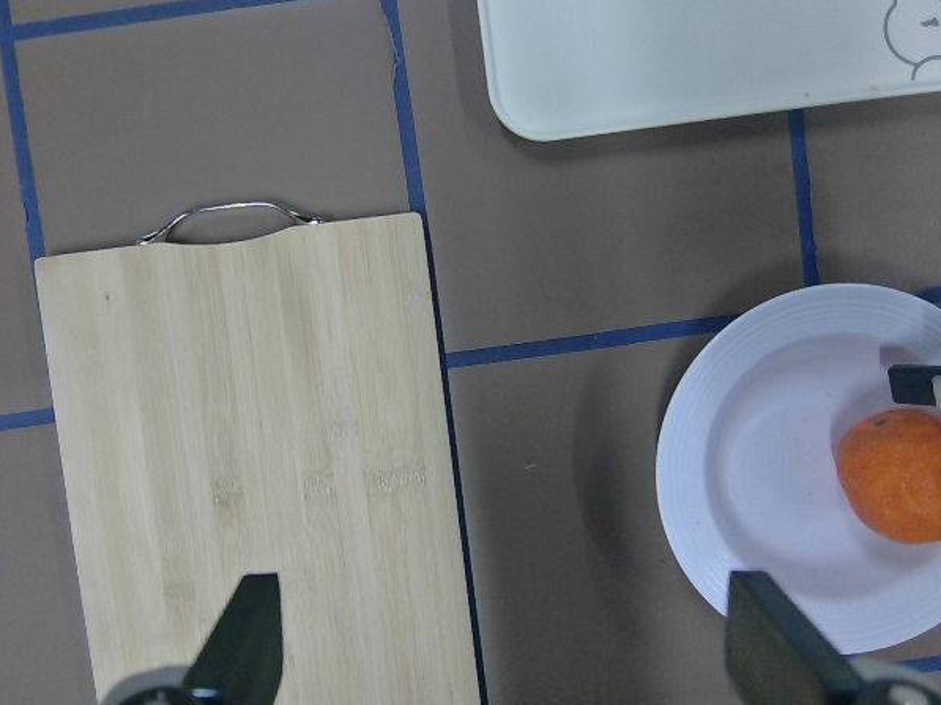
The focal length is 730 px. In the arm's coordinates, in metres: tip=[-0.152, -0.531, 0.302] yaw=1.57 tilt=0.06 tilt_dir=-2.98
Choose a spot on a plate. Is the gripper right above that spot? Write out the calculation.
Plate: at (763, 404)
Going straight down, the gripper lands at: (465, 397)
Offset right in the image: about 0.187 m
Offset up in the image: about -0.006 m
Image right, in the arm's axes = (cos(yaw), sin(yaw)) = (cos(1.57), sin(1.57)) = (0.001, 1.000)
Image up, in the arm's axes = (-sin(yaw), cos(yaw)) = (-1.000, 0.001)
Move = offset right * image right + offset up * image up = 0.187 * (0.001, 1.000) + (-0.006) * (-1.000, 0.001) = (0.006, 0.187) m
Goal = tip + move = (-0.152, -0.531) + (0.006, 0.187) = (-0.146, -0.344) m
Length of the move = sqrt(0.006^2 + 0.187^2) = 0.187 m
Lined up (within 0.02 m)? 0.187 >= 0.02, so no
